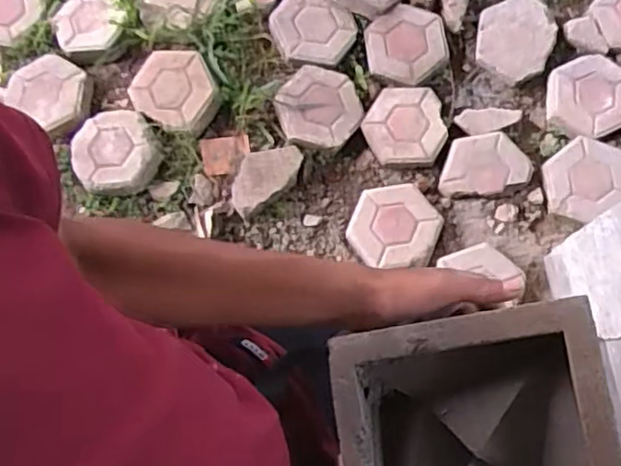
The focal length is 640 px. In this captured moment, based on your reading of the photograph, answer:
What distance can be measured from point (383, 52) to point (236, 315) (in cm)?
120.3

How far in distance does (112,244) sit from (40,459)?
0.894 feet

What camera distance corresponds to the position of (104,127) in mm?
1535

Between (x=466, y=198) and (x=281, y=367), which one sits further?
(x=466, y=198)

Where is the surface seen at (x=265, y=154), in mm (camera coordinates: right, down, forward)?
(-104, -184, 1511)

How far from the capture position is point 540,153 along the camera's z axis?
1516mm

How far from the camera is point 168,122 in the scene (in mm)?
1514

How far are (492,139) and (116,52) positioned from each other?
935mm

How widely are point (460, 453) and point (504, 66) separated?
4.176 ft

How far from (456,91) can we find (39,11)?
105.7cm

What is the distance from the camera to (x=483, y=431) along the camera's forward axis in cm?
46.4

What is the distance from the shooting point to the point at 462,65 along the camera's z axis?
62.24 inches

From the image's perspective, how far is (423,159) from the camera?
1.511 metres

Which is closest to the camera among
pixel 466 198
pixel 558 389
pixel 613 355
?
pixel 558 389

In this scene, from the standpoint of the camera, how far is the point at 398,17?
5.186 ft

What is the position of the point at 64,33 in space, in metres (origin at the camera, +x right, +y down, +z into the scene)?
(-0.594, -0.484, 1.608)

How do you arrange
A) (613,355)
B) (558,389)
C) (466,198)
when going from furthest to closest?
(466,198) > (613,355) > (558,389)

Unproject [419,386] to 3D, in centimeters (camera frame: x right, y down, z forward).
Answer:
(8.7, 12.1, 49.9)

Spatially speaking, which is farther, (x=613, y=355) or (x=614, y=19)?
(x=614, y=19)

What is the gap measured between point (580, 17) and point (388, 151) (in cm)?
60.2

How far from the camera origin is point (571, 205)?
4.771 ft

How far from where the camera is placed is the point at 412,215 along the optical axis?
4.757 ft

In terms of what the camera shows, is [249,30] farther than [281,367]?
Yes
